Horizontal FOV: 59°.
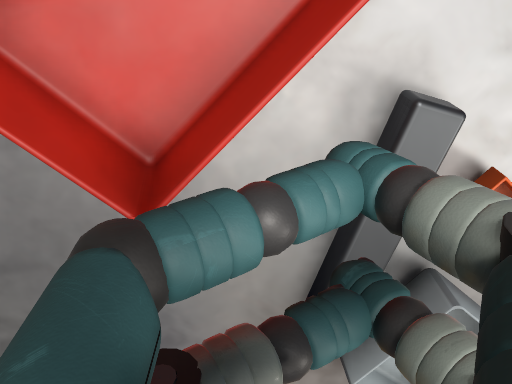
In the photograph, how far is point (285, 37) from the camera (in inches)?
12.54

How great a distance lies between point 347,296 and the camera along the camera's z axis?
0.117 m

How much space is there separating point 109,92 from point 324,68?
170 mm

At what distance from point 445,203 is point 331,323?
0.043 m

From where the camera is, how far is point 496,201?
0.269 feet

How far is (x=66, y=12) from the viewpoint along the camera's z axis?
317mm

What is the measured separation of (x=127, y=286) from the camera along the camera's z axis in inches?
2.61

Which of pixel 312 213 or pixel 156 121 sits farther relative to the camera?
pixel 156 121

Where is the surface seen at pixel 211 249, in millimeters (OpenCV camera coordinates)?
(-8, 10, 81)

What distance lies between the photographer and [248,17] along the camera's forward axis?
1.093 feet

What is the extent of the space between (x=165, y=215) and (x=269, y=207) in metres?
0.020

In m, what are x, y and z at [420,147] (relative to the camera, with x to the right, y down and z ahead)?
(0.135, -0.036, 0.371)

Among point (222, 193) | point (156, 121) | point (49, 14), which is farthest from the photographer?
point (156, 121)

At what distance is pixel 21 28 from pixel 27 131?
0.289ft

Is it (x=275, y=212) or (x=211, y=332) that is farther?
(x=211, y=332)

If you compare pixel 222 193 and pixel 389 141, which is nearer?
pixel 222 193

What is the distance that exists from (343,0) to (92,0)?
173 mm

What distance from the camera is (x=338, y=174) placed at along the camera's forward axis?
3.86 inches

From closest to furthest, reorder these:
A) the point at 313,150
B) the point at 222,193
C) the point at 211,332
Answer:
the point at 222,193
the point at 313,150
the point at 211,332

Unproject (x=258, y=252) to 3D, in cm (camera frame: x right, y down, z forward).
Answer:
(0.0, 1.2, 8.7)

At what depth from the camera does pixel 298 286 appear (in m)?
0.473

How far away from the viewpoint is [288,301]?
0.481 m

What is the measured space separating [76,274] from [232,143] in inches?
12.74
